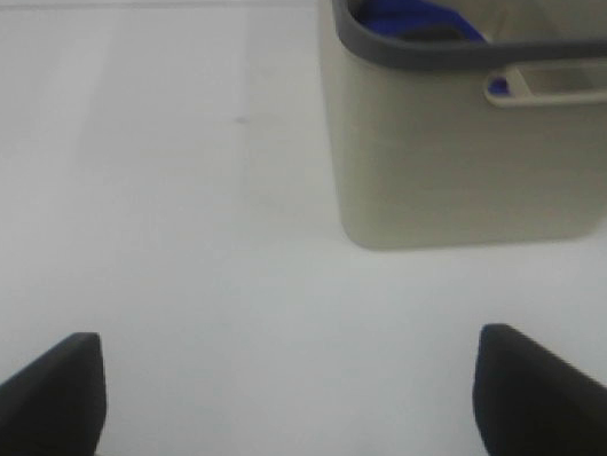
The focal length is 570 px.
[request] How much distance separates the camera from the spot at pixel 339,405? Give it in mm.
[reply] It's roughly 384 mm from the lens.
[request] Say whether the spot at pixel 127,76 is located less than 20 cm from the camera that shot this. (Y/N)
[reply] N
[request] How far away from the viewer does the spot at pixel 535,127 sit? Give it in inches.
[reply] It's 13.4 in away.
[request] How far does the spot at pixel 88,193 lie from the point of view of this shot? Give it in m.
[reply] Close to 0.499 m.
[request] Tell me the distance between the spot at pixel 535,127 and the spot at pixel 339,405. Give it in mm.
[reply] Best guess: 213 mm.
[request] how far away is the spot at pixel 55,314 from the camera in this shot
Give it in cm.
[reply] The camera is 42.5 cm from the spot at pixel 55,314.
